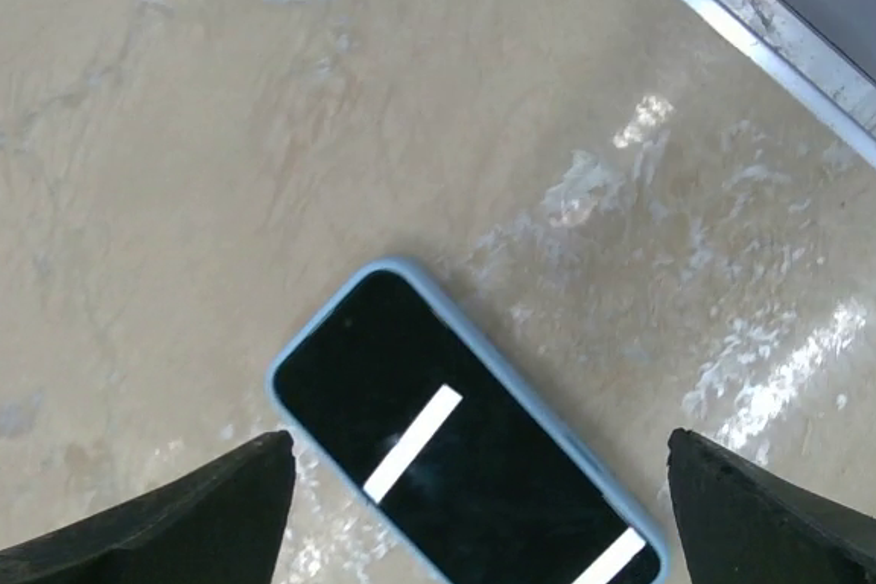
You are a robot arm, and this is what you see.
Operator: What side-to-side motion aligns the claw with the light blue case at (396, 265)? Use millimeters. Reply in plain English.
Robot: The left-right offset of the light blue case with respect to the end effector is 26mm left.
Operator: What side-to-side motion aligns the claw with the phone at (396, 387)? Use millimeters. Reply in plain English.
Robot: The left-right offset of the phone with respect to the end effector is 28mm left.
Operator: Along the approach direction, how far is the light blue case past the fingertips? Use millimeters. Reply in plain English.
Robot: The approach-axis offset between the TCP and the light blue case is 92mm.
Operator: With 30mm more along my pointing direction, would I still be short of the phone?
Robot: yes
